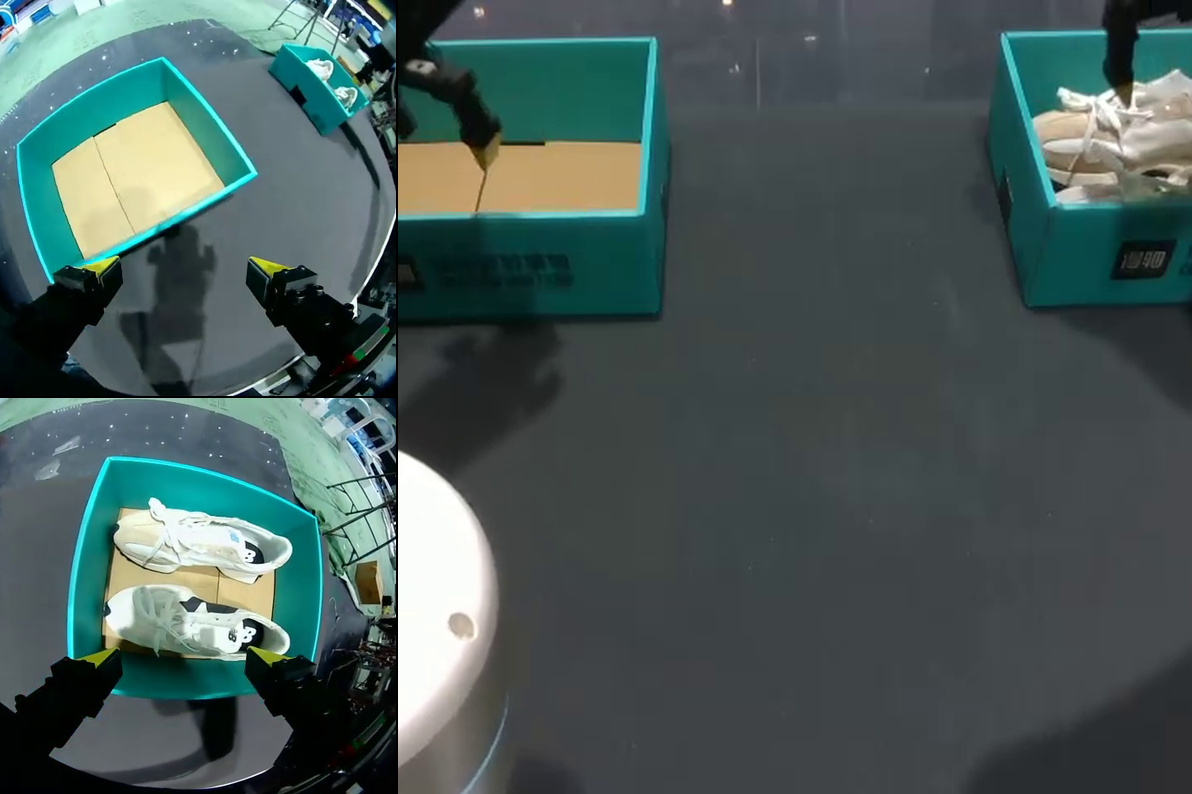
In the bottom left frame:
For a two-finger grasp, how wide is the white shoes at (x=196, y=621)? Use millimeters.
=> Close to 85 millimeters.
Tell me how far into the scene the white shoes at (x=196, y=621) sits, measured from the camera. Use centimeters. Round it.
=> The depth is 23 centimeters.
